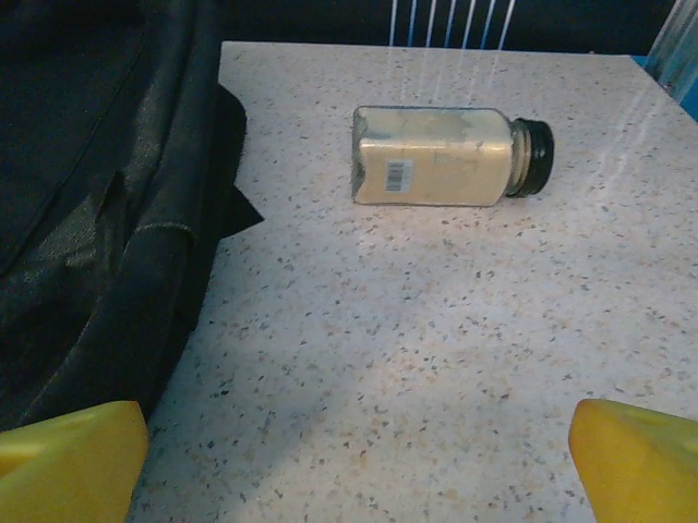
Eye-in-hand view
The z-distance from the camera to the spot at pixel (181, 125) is 6.7in.
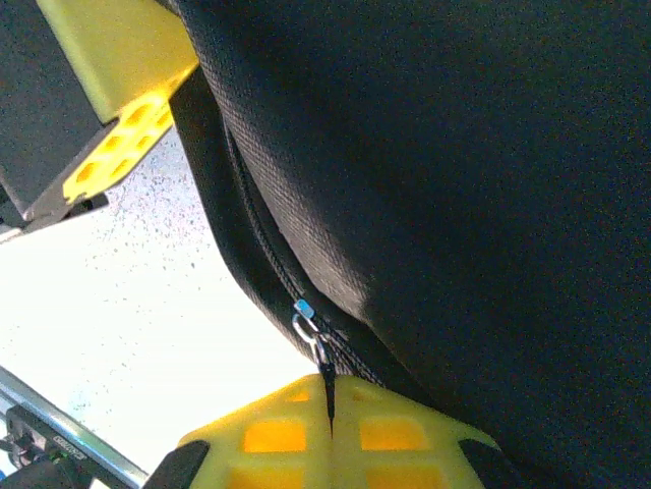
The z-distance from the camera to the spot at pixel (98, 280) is 12.5in.
